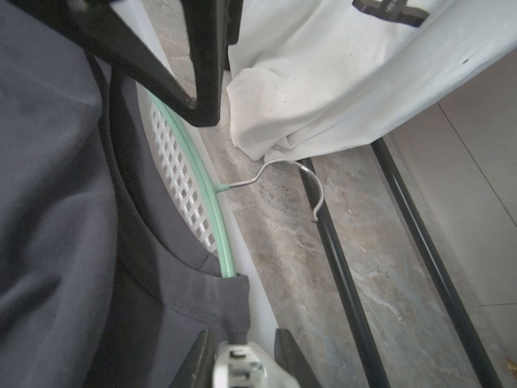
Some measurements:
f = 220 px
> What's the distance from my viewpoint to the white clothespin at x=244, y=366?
7.5 cm
